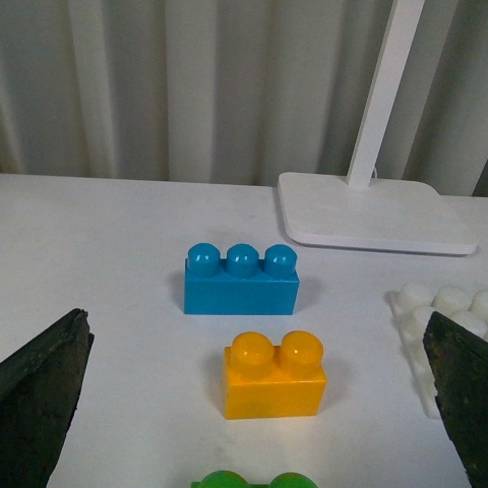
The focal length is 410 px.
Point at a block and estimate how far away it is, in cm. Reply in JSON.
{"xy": [241, 284], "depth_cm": 32.9}
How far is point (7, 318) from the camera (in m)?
0.334
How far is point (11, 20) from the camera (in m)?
0.502
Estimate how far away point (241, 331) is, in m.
0.333
